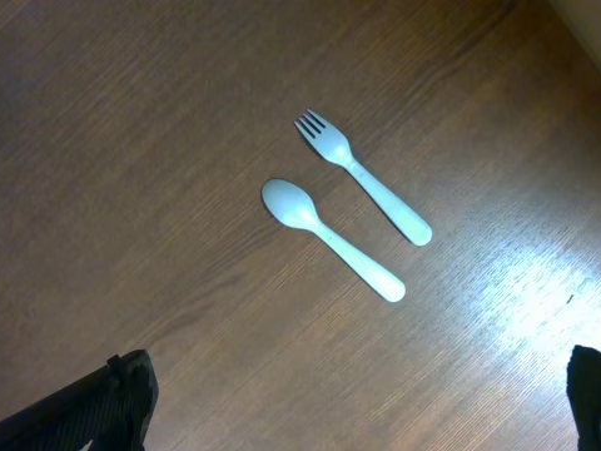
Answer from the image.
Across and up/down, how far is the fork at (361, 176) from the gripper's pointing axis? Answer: Right: 7 mm; down: 41 mm.
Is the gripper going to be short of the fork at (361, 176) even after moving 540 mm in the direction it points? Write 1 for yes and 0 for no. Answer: 0
